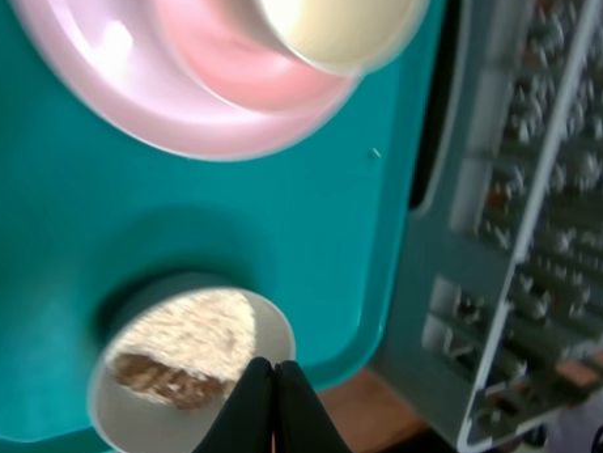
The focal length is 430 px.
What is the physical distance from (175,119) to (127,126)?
0.028 m

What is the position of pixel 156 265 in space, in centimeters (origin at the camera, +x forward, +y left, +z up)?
(25.1, 8.8, -2.3)

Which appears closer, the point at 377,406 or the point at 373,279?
the point at 373,279

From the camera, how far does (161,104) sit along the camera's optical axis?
213 millimetres

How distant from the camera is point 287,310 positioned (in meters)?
0.315

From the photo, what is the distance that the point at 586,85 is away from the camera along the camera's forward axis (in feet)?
1.178

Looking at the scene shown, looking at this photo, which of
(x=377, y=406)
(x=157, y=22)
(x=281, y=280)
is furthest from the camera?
(x=377, y=406)

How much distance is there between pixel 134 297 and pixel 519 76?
25.8 cm

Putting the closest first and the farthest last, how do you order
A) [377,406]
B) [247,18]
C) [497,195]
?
[247,18], [497,195], [377,406]

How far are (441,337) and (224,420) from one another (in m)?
0.278

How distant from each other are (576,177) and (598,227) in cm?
4.9

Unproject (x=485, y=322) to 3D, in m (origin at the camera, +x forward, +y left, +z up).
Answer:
(0.277, -0.117, -0.061)

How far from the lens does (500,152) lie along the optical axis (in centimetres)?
26.2

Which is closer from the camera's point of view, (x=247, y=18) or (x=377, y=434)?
(x=247, y=18)

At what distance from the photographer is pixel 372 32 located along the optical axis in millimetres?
165

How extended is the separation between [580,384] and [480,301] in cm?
20.6

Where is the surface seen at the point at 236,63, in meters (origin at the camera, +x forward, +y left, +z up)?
(0.224, 0.035, 0.087)

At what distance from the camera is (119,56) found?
19.7 cm

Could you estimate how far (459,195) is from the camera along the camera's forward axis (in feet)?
0.927

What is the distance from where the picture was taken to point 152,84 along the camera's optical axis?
209mm

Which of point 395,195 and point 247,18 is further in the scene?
point 395,195

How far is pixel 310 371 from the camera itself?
0.345 m

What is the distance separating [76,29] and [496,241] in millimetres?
254
